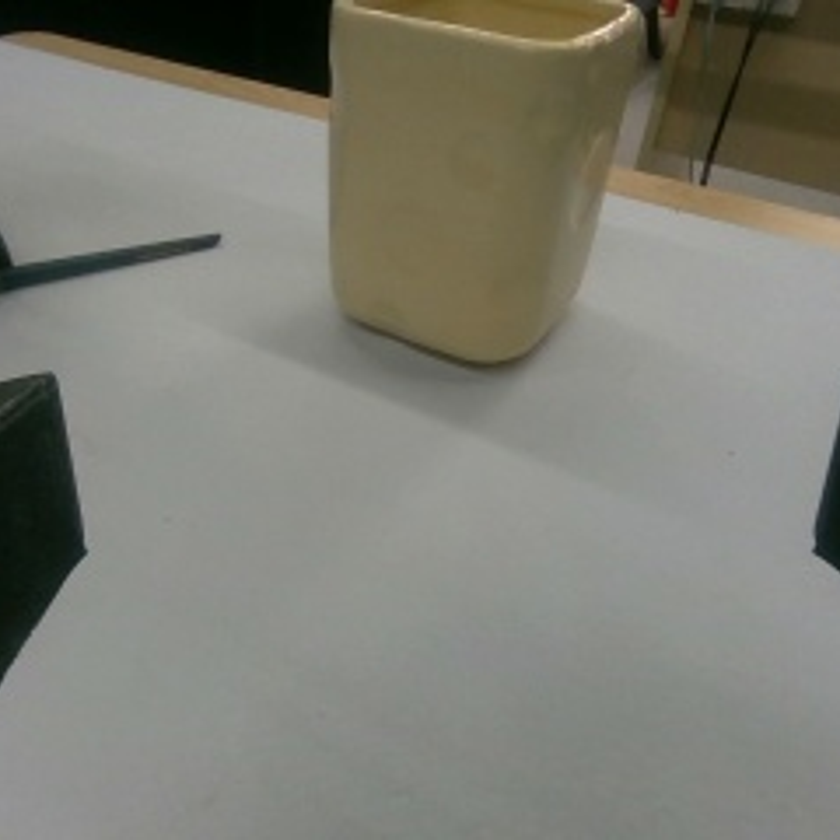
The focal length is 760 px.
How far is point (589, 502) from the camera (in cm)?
22.5
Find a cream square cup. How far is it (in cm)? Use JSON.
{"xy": [481, 82], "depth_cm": 21.2}
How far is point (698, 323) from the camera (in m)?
0.309
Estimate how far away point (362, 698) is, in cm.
17.2
